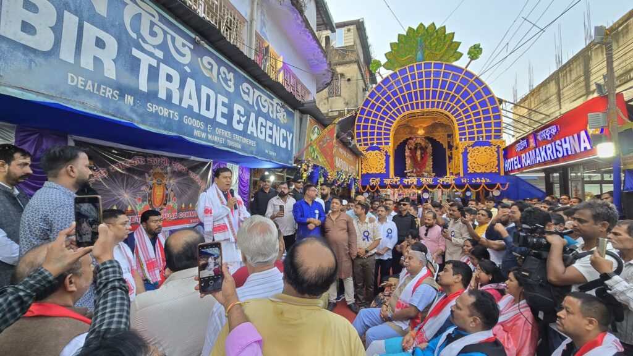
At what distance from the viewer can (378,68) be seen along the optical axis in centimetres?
1528

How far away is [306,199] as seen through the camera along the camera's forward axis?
4398 millimetres

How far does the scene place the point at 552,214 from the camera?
11.0 ft

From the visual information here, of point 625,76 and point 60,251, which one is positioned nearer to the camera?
point 60,251

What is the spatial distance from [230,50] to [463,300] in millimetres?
3726

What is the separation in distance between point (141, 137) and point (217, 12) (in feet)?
14.6

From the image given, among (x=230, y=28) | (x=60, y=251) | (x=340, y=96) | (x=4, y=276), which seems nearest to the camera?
(x=60, y=251)

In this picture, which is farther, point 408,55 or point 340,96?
point 340,96

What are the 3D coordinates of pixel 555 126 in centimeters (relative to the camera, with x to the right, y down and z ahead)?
(731, -158, 872)

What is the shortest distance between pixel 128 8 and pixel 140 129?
3.64 ft

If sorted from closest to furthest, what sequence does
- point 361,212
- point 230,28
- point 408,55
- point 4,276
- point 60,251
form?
point 60,251
point 4,276
point 361,212
point 230,28
point 408,55

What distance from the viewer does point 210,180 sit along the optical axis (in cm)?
442

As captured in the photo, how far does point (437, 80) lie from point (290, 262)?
1539 cm

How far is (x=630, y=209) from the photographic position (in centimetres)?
609

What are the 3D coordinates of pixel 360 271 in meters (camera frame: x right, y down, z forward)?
(0.70, 1.49, 4.56)

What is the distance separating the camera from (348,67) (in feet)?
62.9

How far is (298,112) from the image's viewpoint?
6223mm

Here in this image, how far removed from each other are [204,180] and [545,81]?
68.6ft

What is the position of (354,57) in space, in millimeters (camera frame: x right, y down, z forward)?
(2539, -8072, 19047)

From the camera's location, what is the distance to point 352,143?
1147 centimetres

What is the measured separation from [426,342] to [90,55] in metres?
3.46

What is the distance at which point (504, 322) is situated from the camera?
90.4 inches
